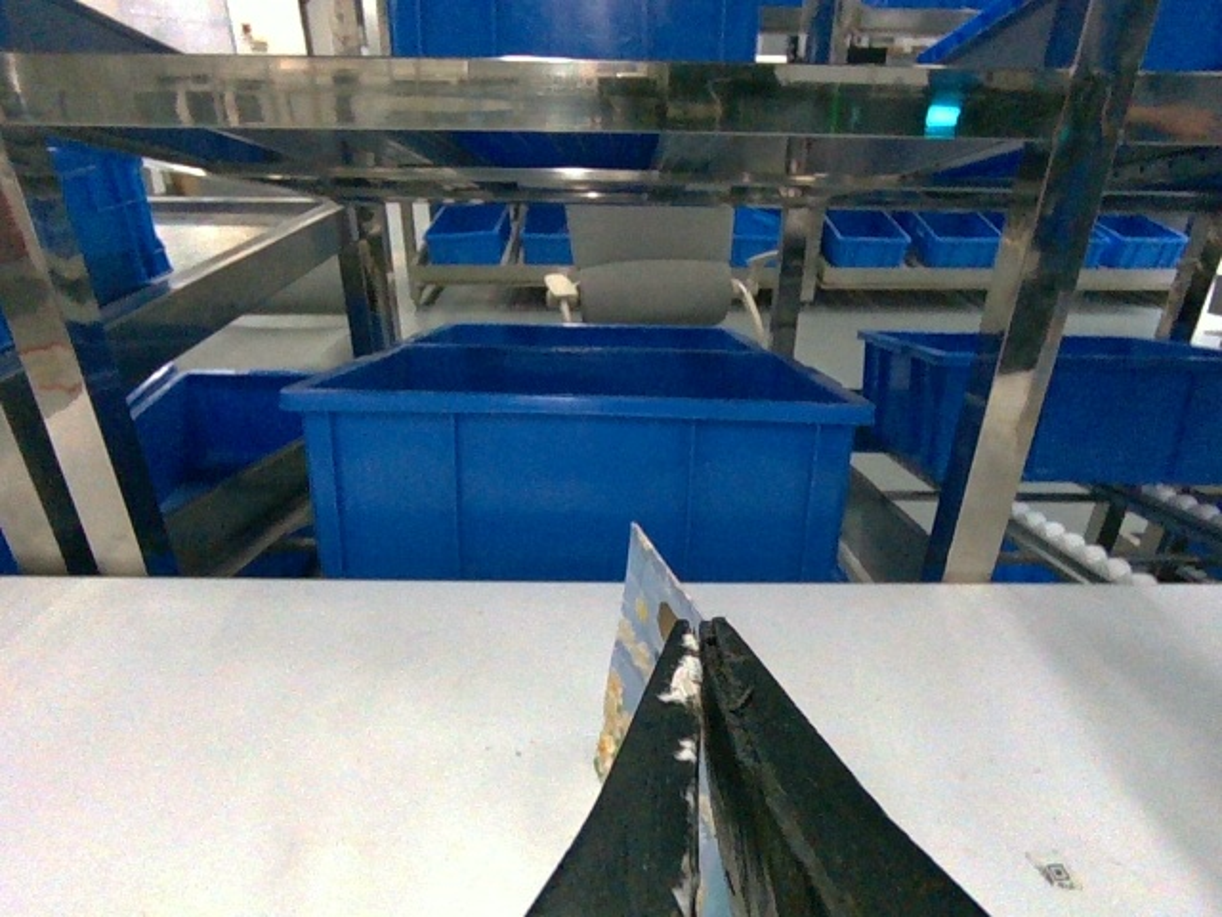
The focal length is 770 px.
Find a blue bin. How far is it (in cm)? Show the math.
Position in the image: (468, 463)
Endpoints: (309, 460), (849, 467)
Apparent span = sqrt((849 - 309)^2 + (467 - 460)^2) = 540 px
Physical span ≈ 43.4 cm
Depth = focal length * physical span / apparent span = 770 * 43.4 / 540 = 61.9 cm
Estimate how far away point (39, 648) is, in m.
0.50
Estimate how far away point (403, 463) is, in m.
0.61
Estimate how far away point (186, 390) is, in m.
1.39
